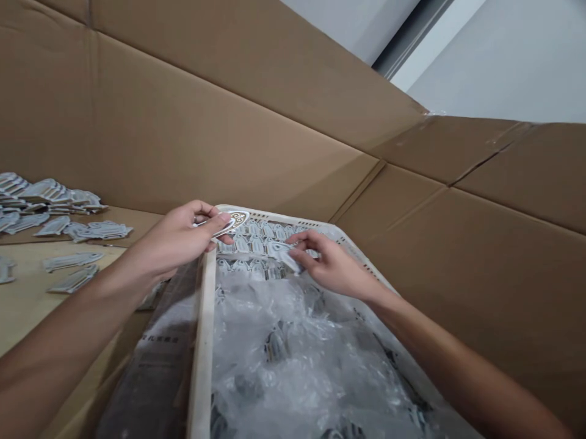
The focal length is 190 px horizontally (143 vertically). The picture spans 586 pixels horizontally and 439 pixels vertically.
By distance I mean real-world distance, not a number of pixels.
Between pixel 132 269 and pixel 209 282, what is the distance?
0.149m

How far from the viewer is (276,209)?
2.331 ft

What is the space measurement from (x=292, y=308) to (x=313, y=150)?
20.52 inches

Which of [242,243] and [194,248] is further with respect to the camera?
[242,243]

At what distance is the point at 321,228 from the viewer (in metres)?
0.648

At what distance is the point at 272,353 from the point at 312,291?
5.46 inches

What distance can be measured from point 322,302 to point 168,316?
0.287m

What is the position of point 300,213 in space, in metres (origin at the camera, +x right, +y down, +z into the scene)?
(0.023, -0.030, 0.718)

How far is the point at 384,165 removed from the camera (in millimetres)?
634

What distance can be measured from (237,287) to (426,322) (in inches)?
10.33

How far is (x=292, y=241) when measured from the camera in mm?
316

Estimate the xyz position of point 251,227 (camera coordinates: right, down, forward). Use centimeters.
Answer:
(-11.2, 2.7, 50.7)

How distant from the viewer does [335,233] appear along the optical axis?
0.646 m

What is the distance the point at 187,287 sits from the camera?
380mm

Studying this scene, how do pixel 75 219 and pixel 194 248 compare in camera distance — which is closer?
pixel 194 248

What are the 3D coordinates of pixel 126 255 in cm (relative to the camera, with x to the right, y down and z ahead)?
(-14.2, 4.1, 15.0)

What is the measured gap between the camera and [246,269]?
1.273ft

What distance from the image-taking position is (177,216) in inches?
7.65

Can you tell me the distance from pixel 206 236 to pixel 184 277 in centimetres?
27.9

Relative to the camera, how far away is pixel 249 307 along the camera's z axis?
0.260 meters
